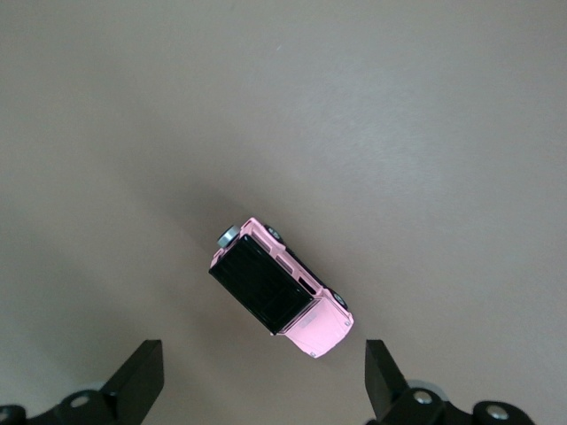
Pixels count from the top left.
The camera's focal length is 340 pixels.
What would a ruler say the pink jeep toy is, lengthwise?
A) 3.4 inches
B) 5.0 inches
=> B
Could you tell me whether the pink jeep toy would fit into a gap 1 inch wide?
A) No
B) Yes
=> A
